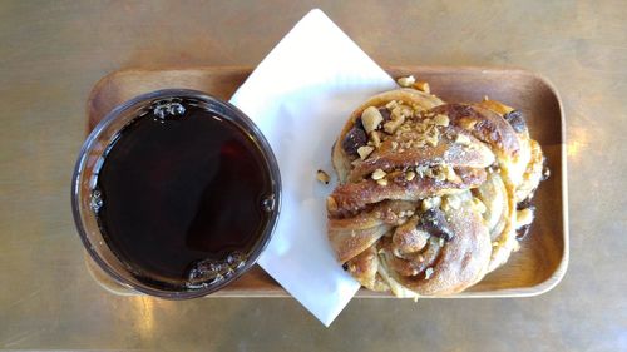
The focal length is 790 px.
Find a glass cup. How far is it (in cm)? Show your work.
Location: (92, 202)
Opposite edges: (74, 219), (270, 149)
Size in the image = √((270 - 74)² + (219 - 149)²) = 208 px
Physical size ≈ 9.2 cm
Distance = focal length · physical size / size in the image = 790 · 9.2 / 208 = 34.9 cm
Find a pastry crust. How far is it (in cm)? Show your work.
Location: (428, 192)
Opposite edges: (345, 267), (516, 112)
Size in the image = √((516 - 345)² + (267 - 112)²) = 231 px
Physical size ≈ 10.1 cm
Distance = focal length · physical size / size in the image = 790 · 10.1 / 231 = 34.5 cm
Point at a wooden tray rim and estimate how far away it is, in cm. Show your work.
Location: (424, 69)
Opposite edges: (85, 129), (567, 193)
Size in the image = √((567 - 85)² + (193 - 129)²) = 486 px
Physical size ≈ 23.2 cm
Distance = focal length · physical size / size in the image = 790 · 23.2 / 486 = 37.7 cm
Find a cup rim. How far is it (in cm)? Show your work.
Location: (235, 119)
Opposite edges: (74, 222), (275, 157)
Size in the image = √((275 - 74)² + (222 - 157)²) = 211 px
Physical size ≈ 9.3 cm
Distance = focal length · physical size / size in the image = 790 · 9.3 / 211 = 34.8 cm
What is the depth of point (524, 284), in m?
0.381
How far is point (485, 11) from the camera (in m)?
0.416
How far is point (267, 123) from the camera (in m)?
0.380
